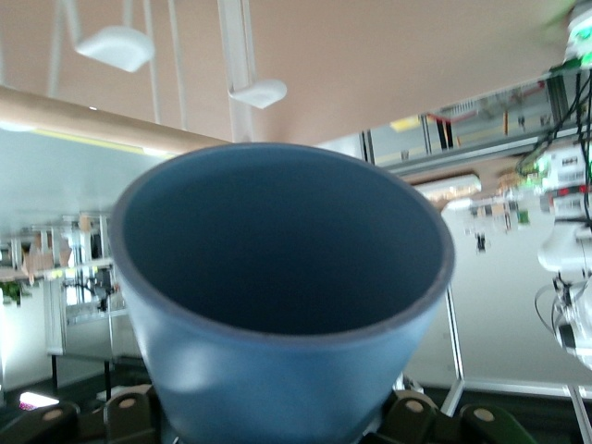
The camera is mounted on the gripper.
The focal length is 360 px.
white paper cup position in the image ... No white paper cup visible.
